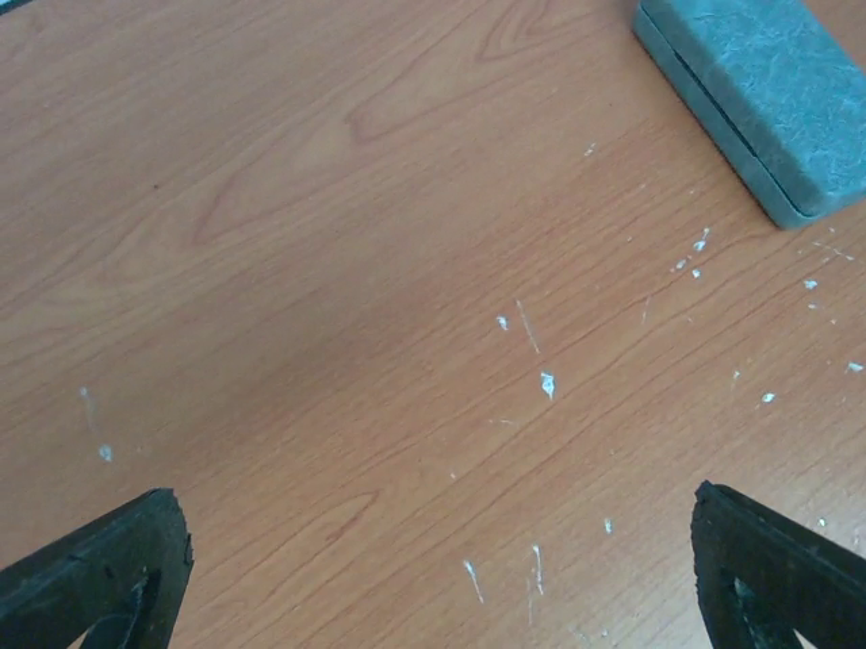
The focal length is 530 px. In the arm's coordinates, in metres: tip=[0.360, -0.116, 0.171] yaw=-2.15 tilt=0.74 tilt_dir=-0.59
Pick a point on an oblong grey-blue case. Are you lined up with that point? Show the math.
Oblong grey-blue case: at (767, 81)
Spot straight below the gripper: (435, 504)
Error right in the image ≈ 0.173 m
Error up in the image ≈ 0.206 m
Image right, in the arm's axes = (cos(yaw), sin(yaw)) = (cos(-2.15), sin(-2.15)) = (-0.547, -0.837)
Image up, in the arm's axes = (-sin(yaw), cos(yaw)) = (0.837, -0.547)
Move = error right × image right + error up × image up = 0.173 × (-0.547, -0.837) + 0.206 × (0.837, -0.547) = (0.078, -0.257) m
Target = tip + move = (0.360, -0.116) + (0.078, -0.257) = (0.438, -0.373) m
Length of the move = √(0.078² + (-0.257)²) = 0.269 m
Lined up (within 0.02 m)? 0.269 ≥ 0.02, so no
